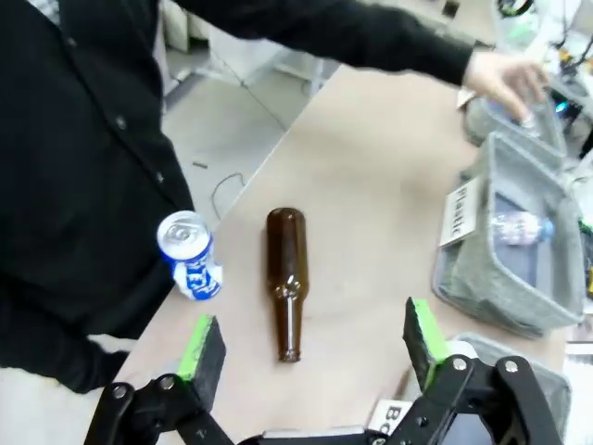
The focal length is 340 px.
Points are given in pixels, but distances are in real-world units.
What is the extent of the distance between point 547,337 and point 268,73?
2197 millimetres

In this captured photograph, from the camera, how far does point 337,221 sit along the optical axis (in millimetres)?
488

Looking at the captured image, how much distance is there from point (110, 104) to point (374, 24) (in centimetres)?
29.1

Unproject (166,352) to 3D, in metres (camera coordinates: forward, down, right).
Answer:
(0.366, 0.151, -0.159)

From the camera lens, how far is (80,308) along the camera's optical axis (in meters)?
0.322

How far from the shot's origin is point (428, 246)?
483 millimetres

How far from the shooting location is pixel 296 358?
1.155 ft

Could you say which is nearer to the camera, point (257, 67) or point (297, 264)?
point (297, 264)

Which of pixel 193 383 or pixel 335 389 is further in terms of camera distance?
pixel 335 389

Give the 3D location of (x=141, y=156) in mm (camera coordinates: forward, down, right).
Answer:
(324, -75, -166)

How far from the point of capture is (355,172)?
1.773 feet

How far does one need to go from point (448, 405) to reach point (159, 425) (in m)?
0.087

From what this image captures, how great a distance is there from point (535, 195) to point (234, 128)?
1.598 meters

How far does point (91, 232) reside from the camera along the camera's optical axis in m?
0.290

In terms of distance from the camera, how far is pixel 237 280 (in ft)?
1.395

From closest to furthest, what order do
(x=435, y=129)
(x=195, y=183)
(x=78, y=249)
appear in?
(x=78, y=249), (x=435, y=129), (x=195, y=183)

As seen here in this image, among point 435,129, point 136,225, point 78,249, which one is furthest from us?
point 435,129

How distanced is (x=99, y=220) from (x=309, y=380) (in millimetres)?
293

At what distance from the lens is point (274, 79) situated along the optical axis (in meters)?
2.104

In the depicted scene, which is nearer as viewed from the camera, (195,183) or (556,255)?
(556,255)

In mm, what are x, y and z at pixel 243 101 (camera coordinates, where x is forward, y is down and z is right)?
(1945, -769, -337)

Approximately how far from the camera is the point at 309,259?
1.481ft
